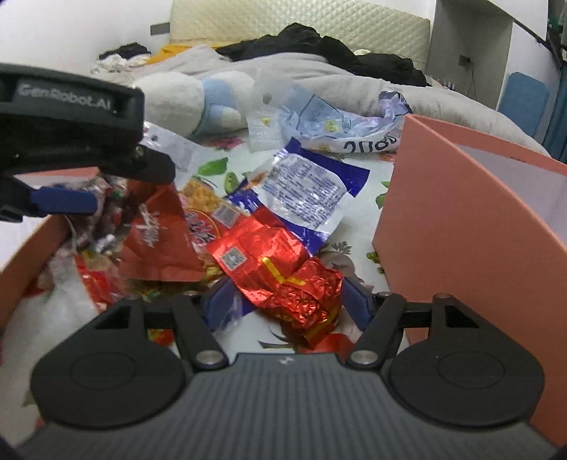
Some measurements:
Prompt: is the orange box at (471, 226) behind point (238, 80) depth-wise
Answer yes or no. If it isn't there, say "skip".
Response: No

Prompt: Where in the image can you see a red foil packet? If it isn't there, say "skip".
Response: (280, 272)

